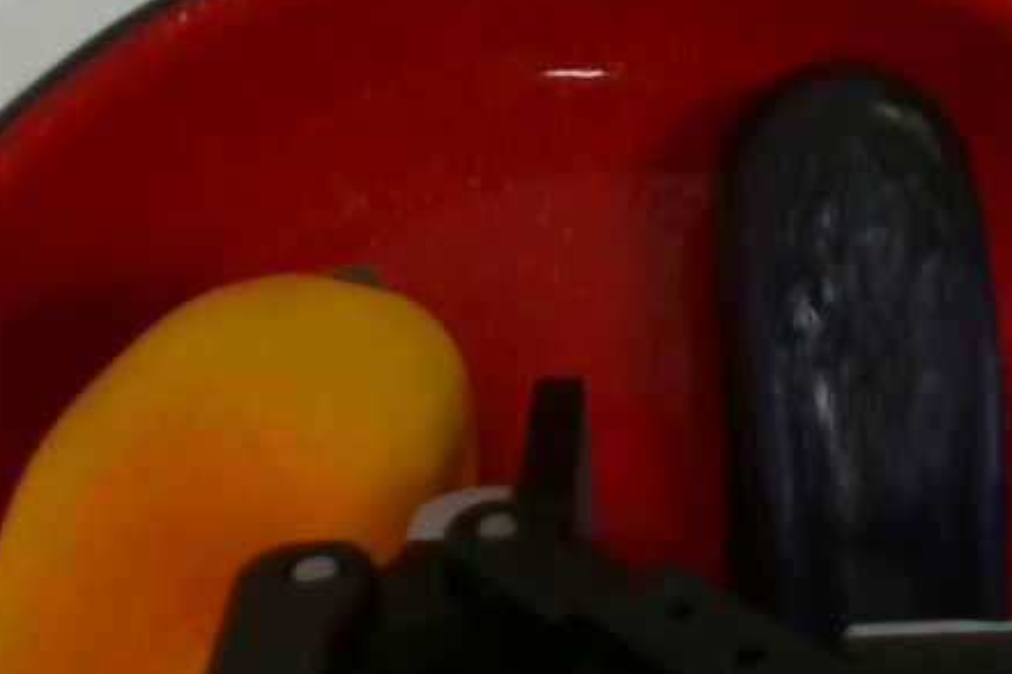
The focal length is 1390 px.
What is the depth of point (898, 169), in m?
0.201
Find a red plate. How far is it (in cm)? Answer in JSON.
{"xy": [343, 86], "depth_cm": 22.8}
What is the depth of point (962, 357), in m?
0.196
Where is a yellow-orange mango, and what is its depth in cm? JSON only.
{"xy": [205, 498], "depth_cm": 17.2}
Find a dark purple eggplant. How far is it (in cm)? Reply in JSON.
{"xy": [861, 313], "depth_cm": 19.5}
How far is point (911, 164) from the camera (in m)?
0.202
